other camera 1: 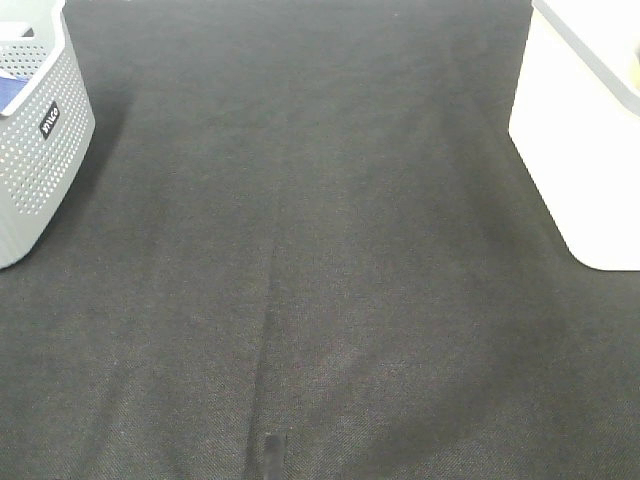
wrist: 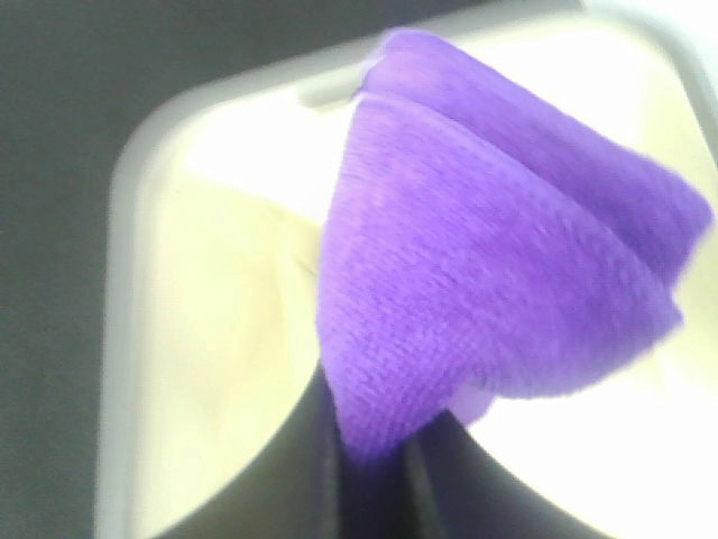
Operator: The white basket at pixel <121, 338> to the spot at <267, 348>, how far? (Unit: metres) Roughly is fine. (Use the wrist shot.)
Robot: 0.13
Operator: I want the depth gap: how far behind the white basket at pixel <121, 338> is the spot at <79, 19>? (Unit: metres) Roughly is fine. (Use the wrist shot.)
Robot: 0.13
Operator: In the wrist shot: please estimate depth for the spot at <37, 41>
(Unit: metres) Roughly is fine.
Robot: 0.61
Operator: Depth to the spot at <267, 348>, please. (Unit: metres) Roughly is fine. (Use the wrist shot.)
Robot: 0.44
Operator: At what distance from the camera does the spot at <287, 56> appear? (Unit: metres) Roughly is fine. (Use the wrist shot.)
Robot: 0.54
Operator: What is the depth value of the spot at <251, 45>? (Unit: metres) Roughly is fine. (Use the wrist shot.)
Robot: 0.55
